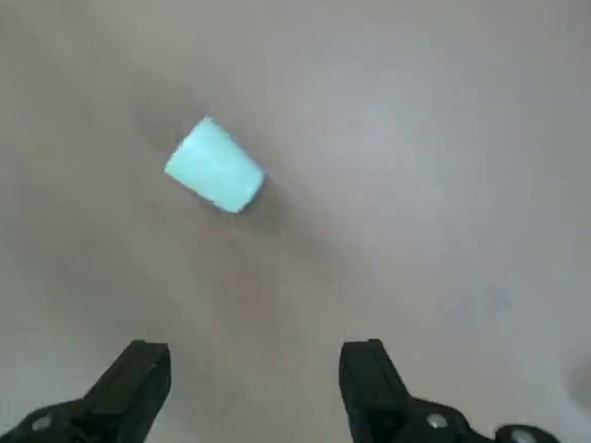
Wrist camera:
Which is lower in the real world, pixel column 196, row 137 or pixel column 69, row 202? Pixel column 69, row 202 is lower.
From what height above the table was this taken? The camera is at 446mm.
